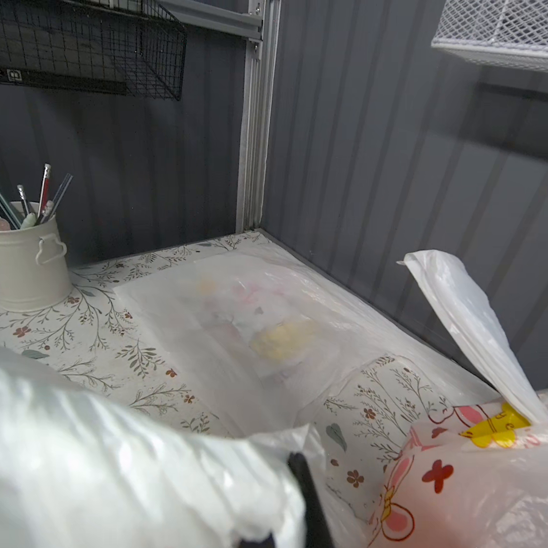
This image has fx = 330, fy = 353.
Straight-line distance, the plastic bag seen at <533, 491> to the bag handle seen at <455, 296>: 4.7 in.
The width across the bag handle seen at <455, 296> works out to 1.3 in.
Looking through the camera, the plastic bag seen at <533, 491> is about 7.5 in away.
